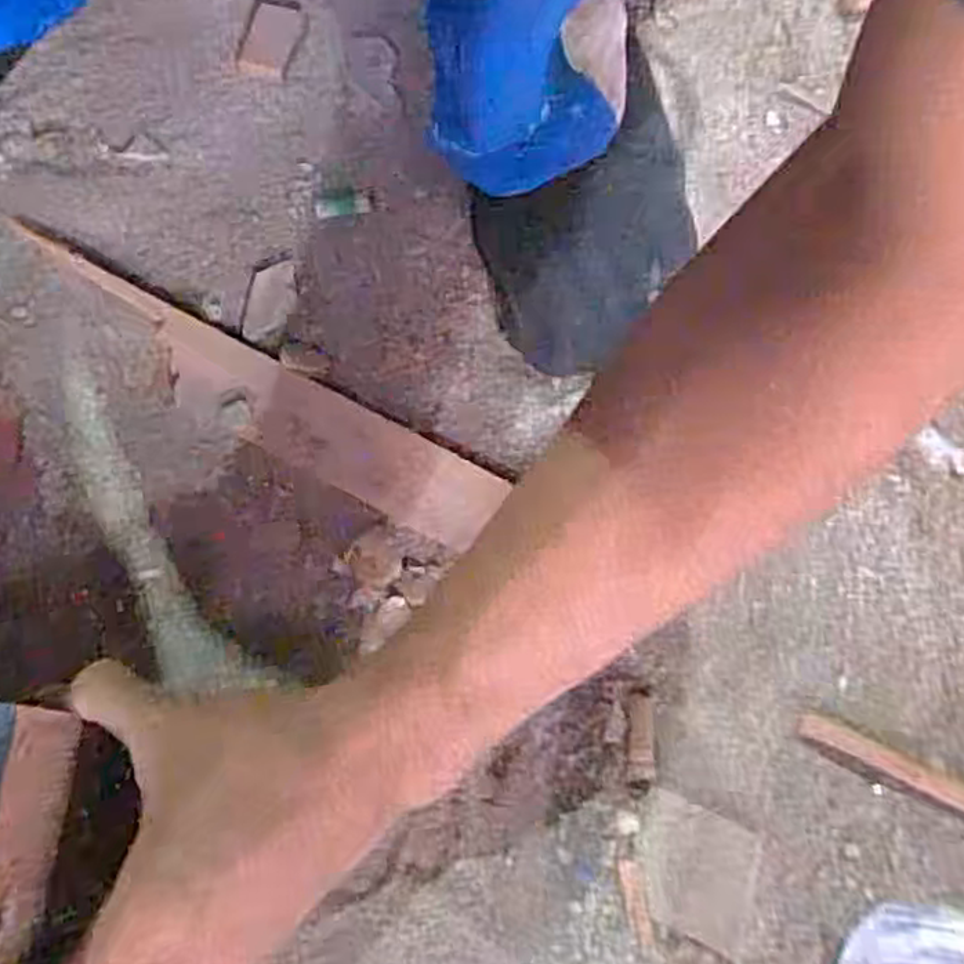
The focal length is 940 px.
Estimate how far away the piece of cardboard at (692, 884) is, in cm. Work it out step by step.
Endpoints: (656, 789), (733, 959)
Real size ≈ 7.2 cm
Size in pixels = √((733 - 656)² + (959 - 789)²) = 187 px
Depth = focal length × real size / size in pixels = 940 × 7.2 / 187 = 36.2 cm
